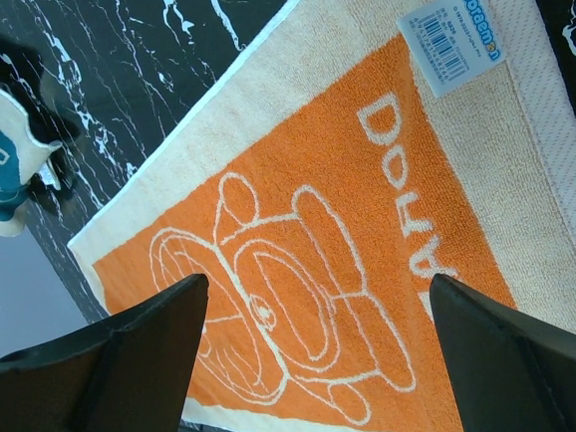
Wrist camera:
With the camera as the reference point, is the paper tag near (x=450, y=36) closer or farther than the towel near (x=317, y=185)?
closer

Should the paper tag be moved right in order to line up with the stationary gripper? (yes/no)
No

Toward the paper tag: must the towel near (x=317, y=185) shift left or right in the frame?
right

